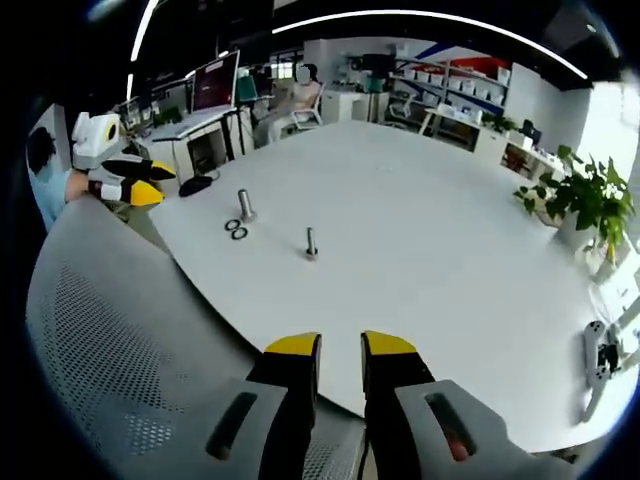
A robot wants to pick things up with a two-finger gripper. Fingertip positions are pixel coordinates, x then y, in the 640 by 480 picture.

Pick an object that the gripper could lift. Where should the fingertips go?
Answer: [[298, 243], [325, 245]]

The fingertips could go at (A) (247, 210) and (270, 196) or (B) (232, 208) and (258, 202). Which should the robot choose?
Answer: B

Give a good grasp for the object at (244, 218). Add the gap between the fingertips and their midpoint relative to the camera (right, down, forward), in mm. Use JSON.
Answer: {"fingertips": [[235, 208], [255, 200]], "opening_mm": 44, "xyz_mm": [-174, -71, 392]}

